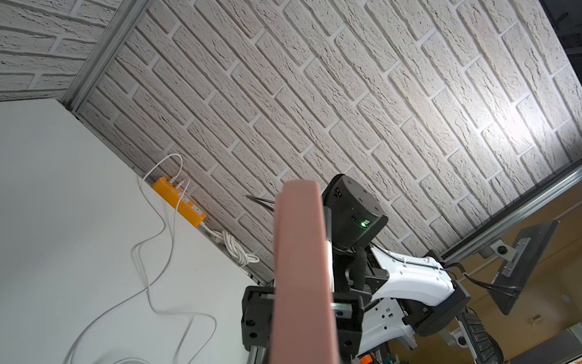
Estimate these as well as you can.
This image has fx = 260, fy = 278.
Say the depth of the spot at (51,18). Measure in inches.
Approximately 19.1 in.
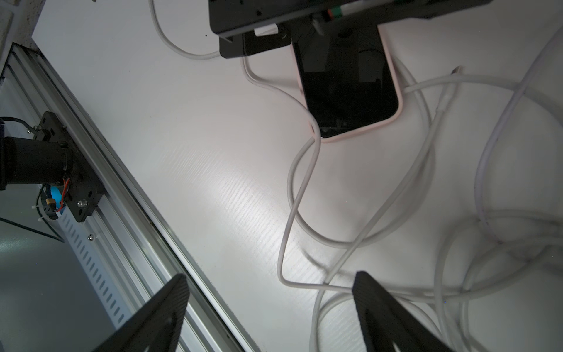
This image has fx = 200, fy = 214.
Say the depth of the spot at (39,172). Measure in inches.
Approximately 11.4 in.
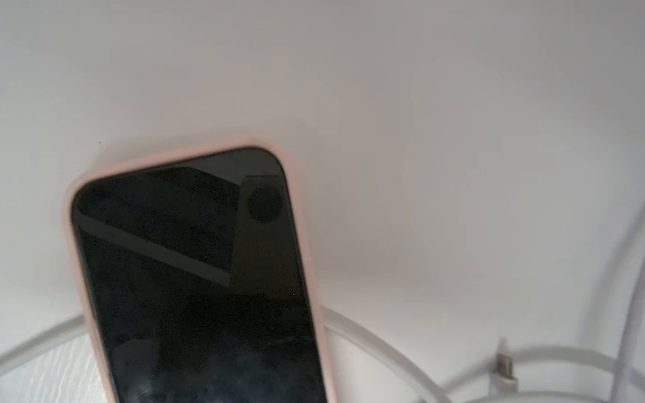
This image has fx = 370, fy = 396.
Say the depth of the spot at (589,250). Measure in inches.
Approximately 6.2 in.
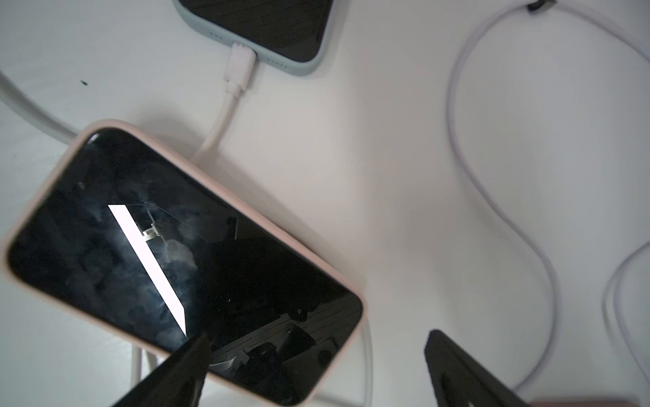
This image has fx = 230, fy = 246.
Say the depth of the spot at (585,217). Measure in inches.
Approximately 7.5 in.
